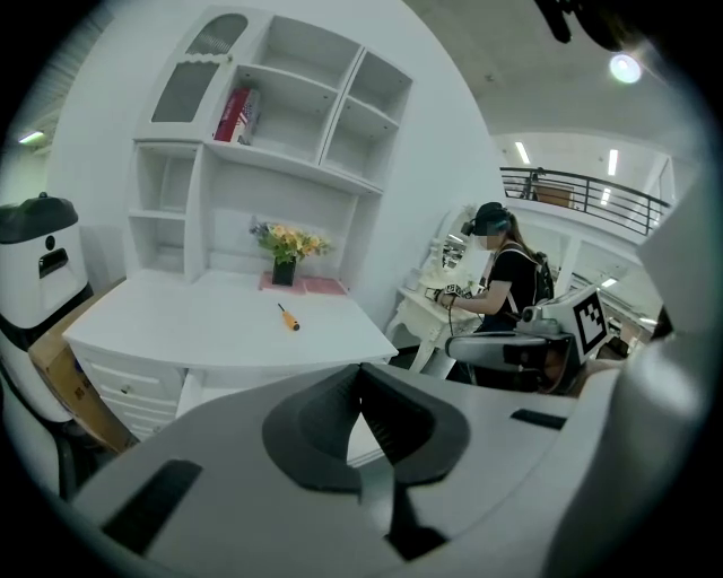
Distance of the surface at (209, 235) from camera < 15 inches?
no

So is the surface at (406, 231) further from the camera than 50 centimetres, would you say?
yes

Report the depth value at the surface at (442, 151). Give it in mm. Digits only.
988

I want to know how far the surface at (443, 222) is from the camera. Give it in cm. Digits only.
124.7

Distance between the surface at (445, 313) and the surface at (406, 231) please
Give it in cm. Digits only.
60.8

